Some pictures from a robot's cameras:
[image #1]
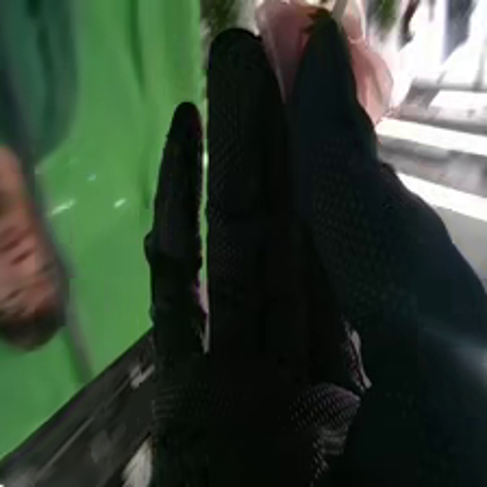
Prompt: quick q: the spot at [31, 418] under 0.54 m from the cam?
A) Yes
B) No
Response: B

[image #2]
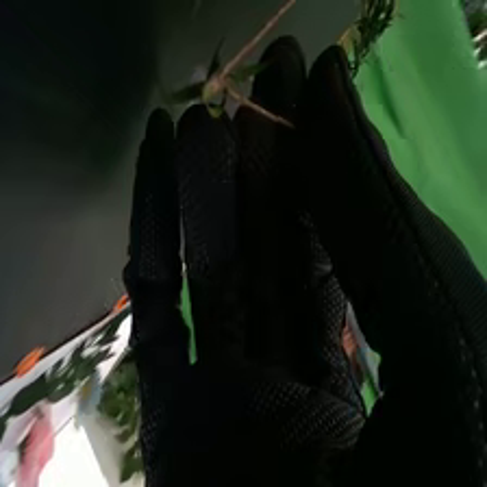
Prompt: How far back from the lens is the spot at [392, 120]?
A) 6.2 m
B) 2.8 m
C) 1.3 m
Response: C

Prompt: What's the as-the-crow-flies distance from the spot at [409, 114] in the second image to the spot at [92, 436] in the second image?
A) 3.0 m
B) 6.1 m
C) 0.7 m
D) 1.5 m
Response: A

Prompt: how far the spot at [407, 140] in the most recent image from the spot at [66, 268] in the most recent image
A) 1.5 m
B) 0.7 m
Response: A

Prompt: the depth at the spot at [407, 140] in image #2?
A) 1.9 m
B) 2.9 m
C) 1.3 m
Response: C

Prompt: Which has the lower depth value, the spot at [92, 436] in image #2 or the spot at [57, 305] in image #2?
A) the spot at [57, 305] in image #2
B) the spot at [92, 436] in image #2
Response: A

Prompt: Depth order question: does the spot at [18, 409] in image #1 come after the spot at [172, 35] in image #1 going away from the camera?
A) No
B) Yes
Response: A

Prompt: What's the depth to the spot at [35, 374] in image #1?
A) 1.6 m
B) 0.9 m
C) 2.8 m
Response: B

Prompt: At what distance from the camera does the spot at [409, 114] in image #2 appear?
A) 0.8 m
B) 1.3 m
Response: B

